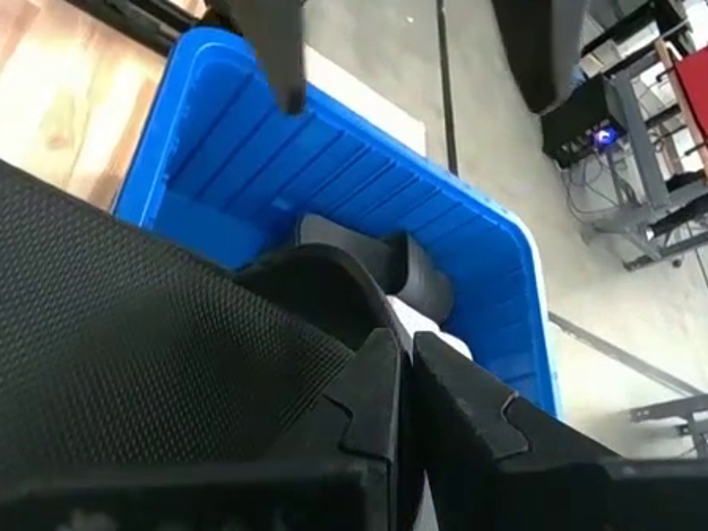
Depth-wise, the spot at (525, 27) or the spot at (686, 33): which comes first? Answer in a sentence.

Of the spot at (525, 27) and the spot at (686, 33), the one in front from the camera's view is the spot at (525, 27).

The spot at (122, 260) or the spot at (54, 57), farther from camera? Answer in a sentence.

Of the spot at (122, 260) and the spot at (54, 57), the more remote from the camera is the spot at (54, 57).

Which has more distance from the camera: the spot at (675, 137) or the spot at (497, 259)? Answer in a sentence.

Between the spot at (497, 259) and the spot at (675, 137), the greater distance from the camera belongs to the spot at (675, 137).

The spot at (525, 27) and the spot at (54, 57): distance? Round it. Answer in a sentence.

The spot at (54, 57) lies at a distance from the spot at (525, 27) of about 22 in.

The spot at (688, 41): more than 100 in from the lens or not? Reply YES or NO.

YES.

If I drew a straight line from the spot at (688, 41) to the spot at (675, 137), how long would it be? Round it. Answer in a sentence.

The vector from the spot at (688, 41) to the spot at (675, 137) has a length of 37 in.

